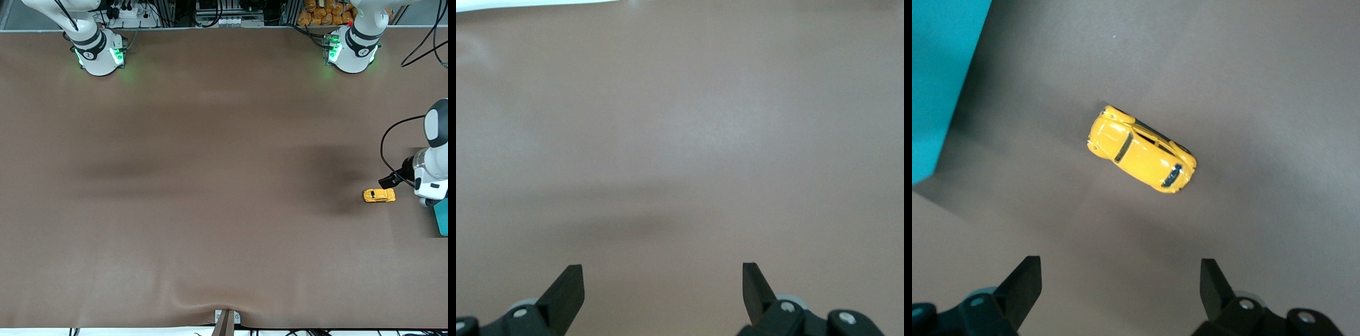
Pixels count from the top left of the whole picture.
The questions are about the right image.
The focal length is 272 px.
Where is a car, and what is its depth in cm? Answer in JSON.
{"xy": [1141, 148], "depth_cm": 23.6}
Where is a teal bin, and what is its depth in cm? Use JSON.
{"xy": [936, 77], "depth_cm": 22.8}
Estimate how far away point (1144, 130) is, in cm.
24.7
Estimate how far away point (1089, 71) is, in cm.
25.1
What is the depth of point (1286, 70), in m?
0.234
